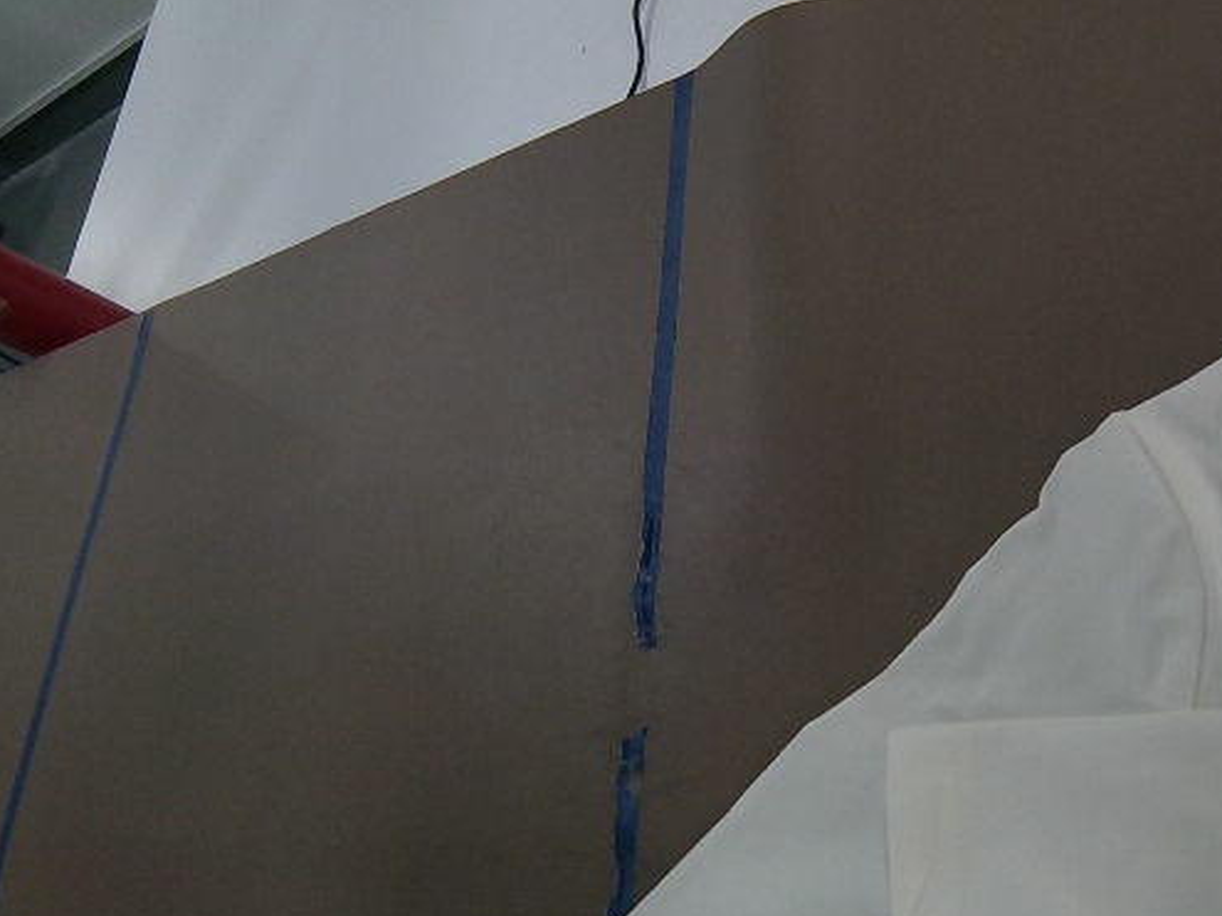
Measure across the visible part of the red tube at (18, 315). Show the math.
Physical span ~ 6.1 cm
Edge pixels: (4, 344), (42, 270)
Span in pixels = sqrt((42 - 4)**2 + (344 - 270)**2) = 83 px
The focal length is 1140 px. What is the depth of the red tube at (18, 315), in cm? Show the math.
Distance = focal length * physical span / span in pixels = 1140 * 6.1 / 83 = 83.8 cm
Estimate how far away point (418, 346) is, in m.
0.533
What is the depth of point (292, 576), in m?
0.525
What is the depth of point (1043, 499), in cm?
33.4
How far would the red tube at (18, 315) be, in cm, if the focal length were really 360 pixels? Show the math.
Distance = focal length * physical span / span in pixels = 360 * 6.1 / 83 = 26.5 cm
